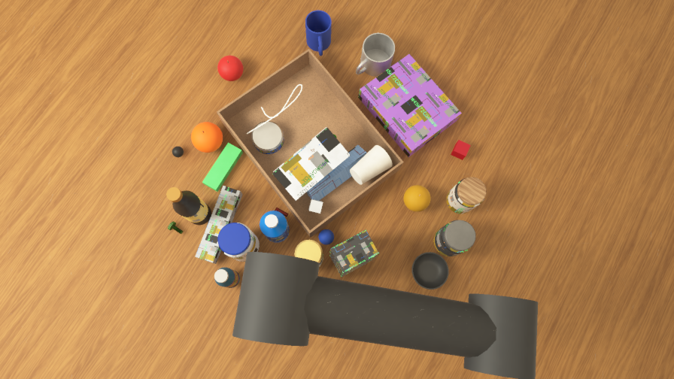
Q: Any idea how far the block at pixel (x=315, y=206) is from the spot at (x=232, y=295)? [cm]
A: 31
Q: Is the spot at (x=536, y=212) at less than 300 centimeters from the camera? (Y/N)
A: Y
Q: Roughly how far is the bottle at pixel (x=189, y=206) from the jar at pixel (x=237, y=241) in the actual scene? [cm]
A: 13
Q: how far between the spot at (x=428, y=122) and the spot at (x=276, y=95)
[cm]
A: 42
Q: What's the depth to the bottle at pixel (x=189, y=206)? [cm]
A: 112
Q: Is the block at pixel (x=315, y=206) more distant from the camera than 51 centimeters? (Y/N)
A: Y
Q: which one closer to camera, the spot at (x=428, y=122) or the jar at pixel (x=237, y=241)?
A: jar at pixel (x=237, y=241)
